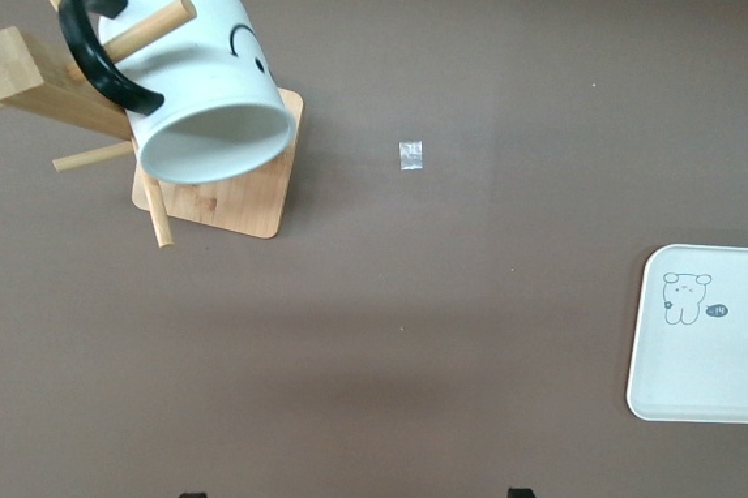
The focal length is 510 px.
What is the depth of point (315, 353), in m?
0.595
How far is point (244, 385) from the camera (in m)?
0.599
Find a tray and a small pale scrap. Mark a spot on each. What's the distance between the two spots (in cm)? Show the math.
Tray: at (721, 327), depth ≈ 61.1 cm
Small pale scrap: at (410, 149), depth ≈ 55.7 cm
Difference in the image plane ≈ 43.0 cm
Depth difference = 61.1 − 55.7 = 5.4 cm
Straight-line distance = √(difference in the image plane² + depth difference²) = √(43.0² + 5.4²) = 43.3 cm
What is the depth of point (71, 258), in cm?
56.2
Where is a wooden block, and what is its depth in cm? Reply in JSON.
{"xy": [21, 71], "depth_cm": 22.6}
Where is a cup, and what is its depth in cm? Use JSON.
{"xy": [170, 90], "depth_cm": 26.4}
